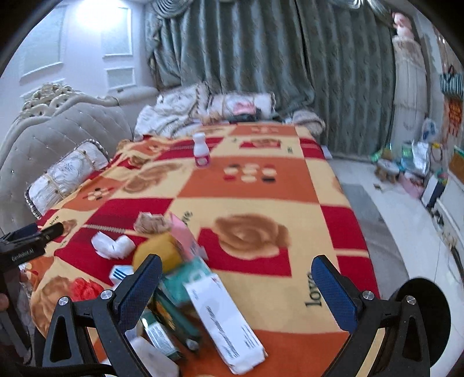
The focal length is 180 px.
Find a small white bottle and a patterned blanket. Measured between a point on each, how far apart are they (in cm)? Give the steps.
Small white bottle: at (200, 148), depth: about 51.2 cm
Patterned blanket: at (269, 206), depth: about 36.5 cm
Offset in the image plane: about 24.5 cm
Depth offset = 51.2 - 36.5 = 14.7 cm
Total distance = sqrt(offset in the image plane^2 + depth offset^2) = sqrt(24.5^2 + 14.7^2) = 28.6 cm
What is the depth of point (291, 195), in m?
0.39
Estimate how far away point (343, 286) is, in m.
0.07
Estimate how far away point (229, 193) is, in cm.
41.2
